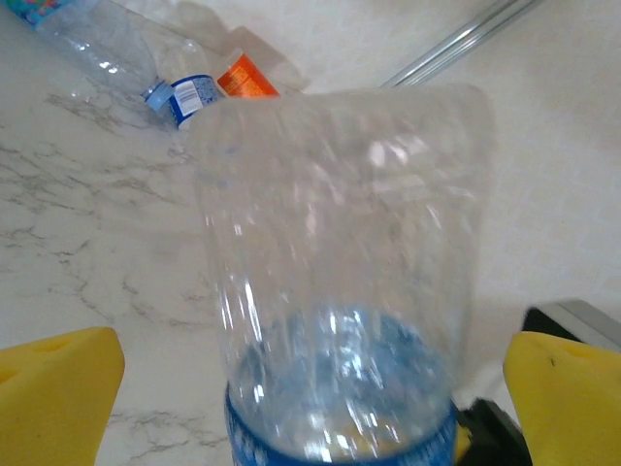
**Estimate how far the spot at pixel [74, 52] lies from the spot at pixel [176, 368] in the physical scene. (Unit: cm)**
30.8 centimeters or so.

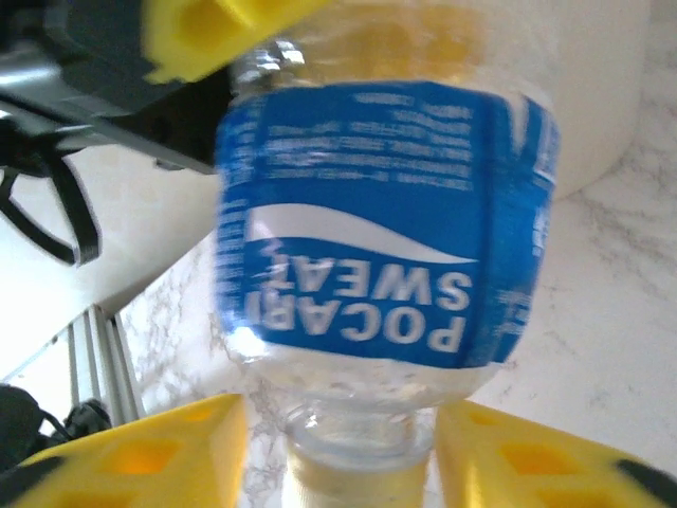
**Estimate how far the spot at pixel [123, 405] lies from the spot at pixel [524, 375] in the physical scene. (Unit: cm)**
42.3 centimeters or so.

